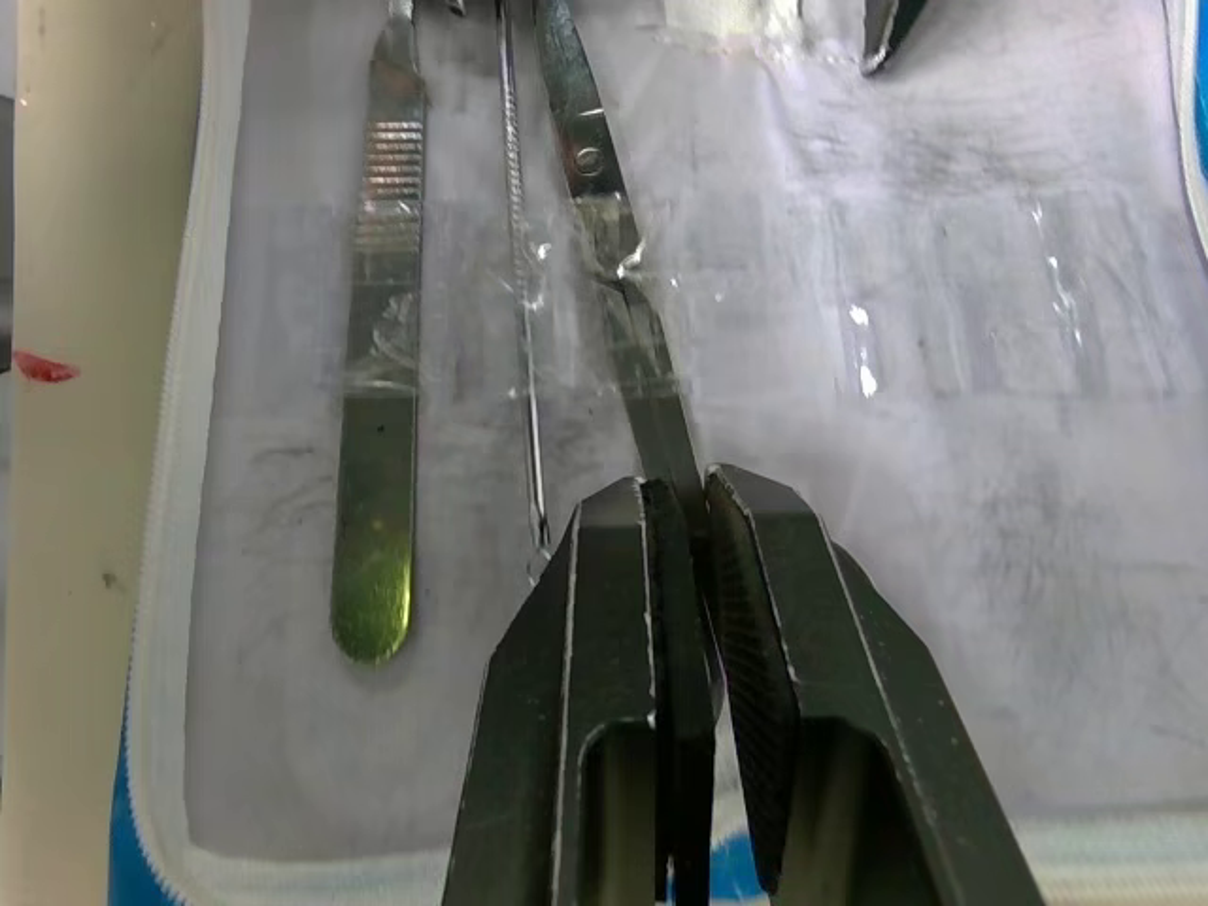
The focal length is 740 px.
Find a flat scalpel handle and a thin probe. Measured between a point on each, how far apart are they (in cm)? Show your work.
Flat scalpel handle: pixel (374, 435), depth ≈ 11.2 cm
Thin probe: pixel (533, 427), depth ≈ 11.3 cm
Gap across the image ≈ 2.4 cm
Depth gap = 11.3 - 11.2 = 0.1 cm
Distance = sqrt(gap across the image^2 + depth gap^2) = sqrt(2.4^2 + 0.1^2) = 2.4 cm
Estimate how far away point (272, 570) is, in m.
0.109
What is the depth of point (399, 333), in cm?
11.5
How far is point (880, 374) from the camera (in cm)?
11.9
